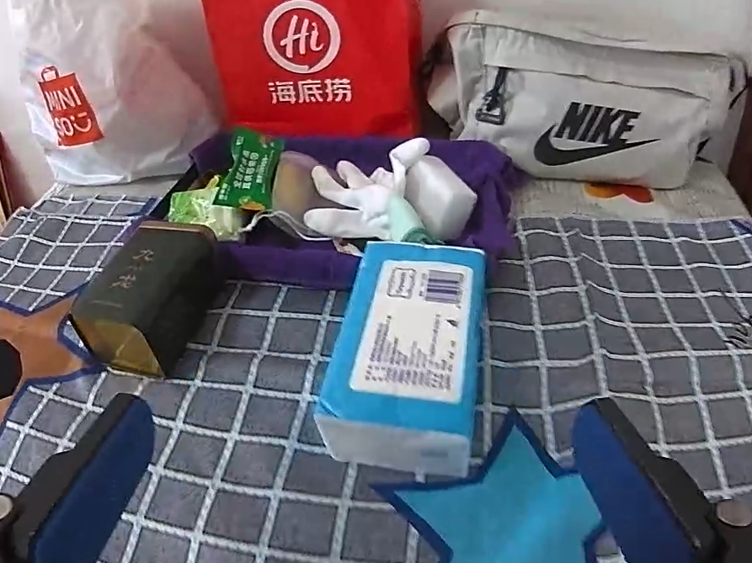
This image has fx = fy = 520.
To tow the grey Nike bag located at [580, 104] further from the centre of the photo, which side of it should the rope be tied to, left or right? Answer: right
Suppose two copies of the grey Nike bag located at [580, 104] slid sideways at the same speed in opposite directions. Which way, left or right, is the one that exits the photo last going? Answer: left
